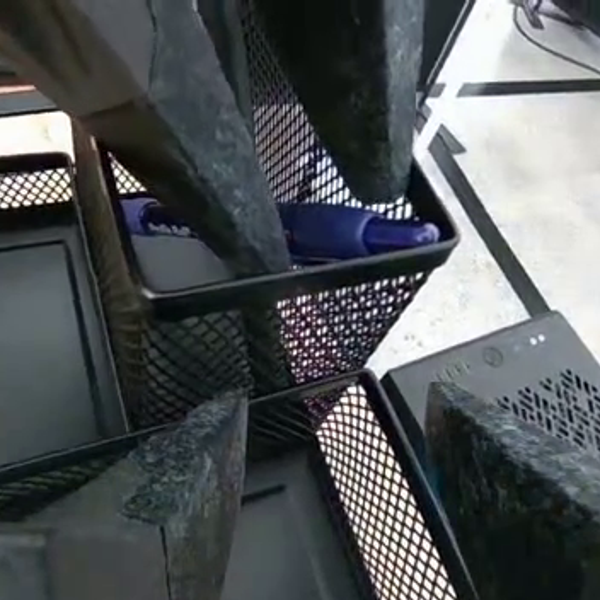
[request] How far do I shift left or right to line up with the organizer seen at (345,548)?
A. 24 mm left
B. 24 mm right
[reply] B.
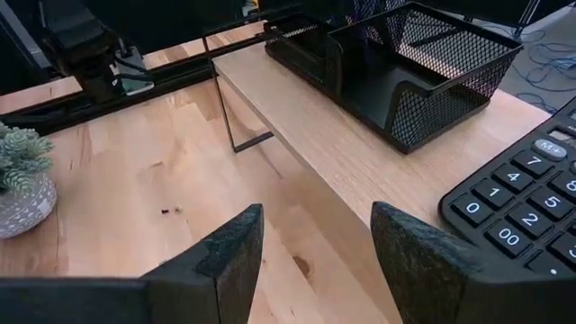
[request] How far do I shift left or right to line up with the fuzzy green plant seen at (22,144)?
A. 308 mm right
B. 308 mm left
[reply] B.
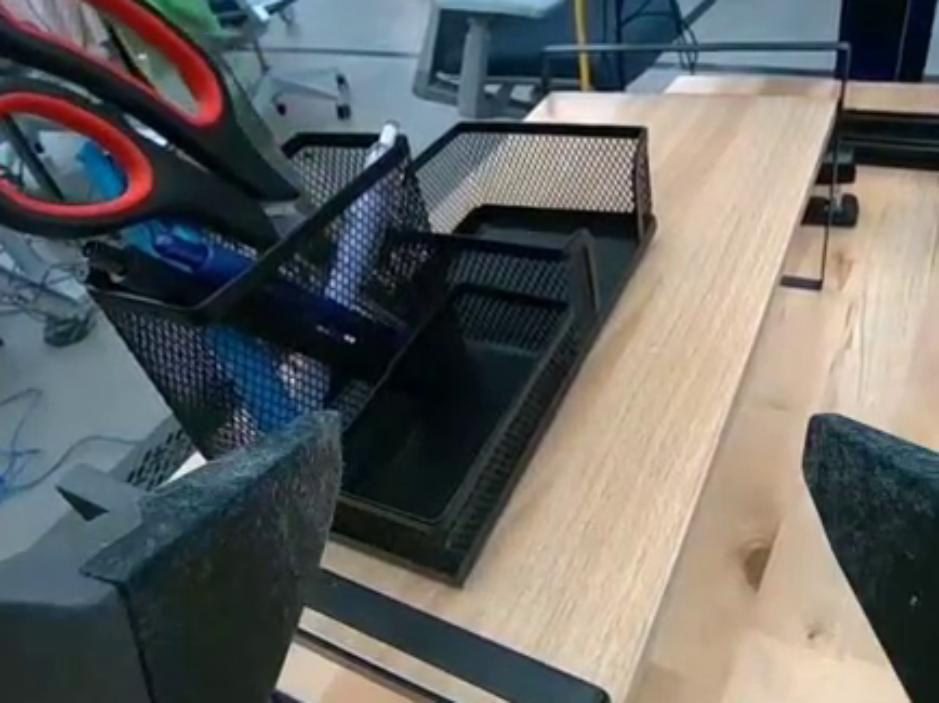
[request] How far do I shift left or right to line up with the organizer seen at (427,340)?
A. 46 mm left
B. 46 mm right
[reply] A.
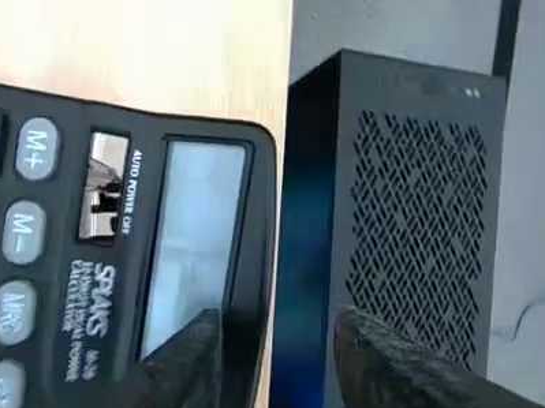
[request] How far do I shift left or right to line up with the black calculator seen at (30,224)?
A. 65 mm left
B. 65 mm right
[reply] A.
